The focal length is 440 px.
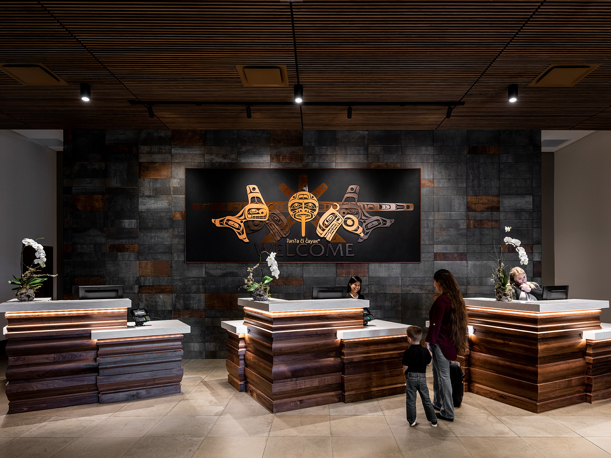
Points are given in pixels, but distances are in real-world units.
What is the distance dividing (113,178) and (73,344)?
346cm

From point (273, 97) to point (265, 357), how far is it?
3636 mm

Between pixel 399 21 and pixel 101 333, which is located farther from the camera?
pixel 101 333

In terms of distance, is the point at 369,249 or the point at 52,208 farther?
the point at 52,208

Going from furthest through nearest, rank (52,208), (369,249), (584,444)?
1. (52,208)
2. (369,249)
3. (584,444)

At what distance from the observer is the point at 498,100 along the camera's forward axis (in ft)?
21.2

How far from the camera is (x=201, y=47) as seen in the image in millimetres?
4770

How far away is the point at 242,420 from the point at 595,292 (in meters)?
7.71

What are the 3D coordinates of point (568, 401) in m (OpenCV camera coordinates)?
(3.11, 2.05, 5.14)

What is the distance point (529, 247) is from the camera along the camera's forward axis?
784cm

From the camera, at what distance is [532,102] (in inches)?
255

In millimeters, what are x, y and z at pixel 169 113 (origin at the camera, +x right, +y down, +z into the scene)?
(-2173, -1857, 6996)

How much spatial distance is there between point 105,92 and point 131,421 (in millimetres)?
4343

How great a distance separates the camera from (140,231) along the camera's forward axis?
25.8 ft

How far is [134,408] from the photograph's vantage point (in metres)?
5.24

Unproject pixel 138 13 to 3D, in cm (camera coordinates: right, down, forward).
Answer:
(-157, -202, 409)

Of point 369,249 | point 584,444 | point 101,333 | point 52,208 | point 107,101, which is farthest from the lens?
point 52,208

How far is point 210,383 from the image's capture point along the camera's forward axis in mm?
6264

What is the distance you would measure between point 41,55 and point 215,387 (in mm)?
4648

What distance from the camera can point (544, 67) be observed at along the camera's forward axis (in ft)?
17.3

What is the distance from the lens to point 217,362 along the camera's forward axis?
7.61 m

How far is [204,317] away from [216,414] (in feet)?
9.82

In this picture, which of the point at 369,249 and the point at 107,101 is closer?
the point at 107,101
